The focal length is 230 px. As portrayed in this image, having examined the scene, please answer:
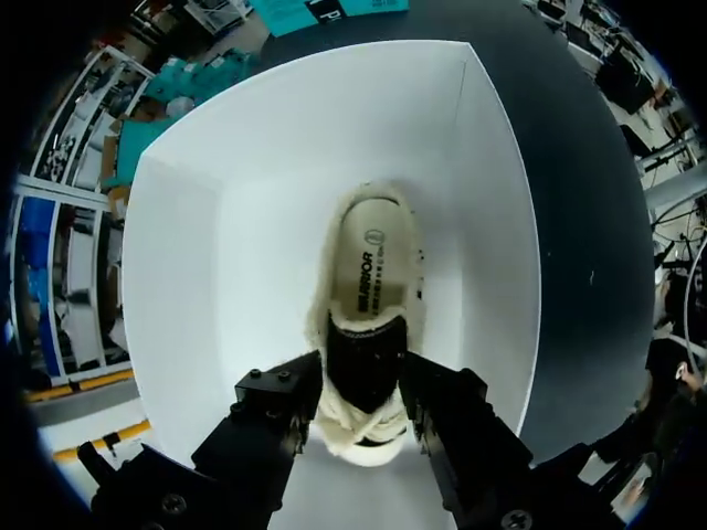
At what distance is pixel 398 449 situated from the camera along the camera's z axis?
175mm

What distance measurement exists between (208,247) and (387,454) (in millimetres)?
310

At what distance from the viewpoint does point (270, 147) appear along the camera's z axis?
189mm

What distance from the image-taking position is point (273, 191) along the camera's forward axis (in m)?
0.25

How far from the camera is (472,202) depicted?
154mm

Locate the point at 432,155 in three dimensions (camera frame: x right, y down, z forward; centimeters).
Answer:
(7.4, -12.0, 21.1)

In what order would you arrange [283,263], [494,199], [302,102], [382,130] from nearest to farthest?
[494,199] < [302,102] < [382,130] < [283,263]

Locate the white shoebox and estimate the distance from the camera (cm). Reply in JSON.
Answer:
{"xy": [266, 142], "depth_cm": 18.0}

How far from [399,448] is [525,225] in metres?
0.22

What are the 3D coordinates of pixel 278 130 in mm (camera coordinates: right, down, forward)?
(-69, -120, 164)

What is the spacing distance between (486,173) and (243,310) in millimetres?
275

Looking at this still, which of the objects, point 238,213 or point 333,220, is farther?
point 238,213

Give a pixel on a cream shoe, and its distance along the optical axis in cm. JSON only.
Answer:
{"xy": [370, 298], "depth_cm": 19.0}

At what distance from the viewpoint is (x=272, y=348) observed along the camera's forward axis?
0.795 ft

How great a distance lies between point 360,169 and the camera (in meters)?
0.23

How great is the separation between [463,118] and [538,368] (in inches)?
9.88

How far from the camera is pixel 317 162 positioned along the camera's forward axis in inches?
9.15

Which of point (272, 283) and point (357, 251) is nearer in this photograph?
point (357, 251)

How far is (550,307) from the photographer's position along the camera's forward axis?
0.599 ft
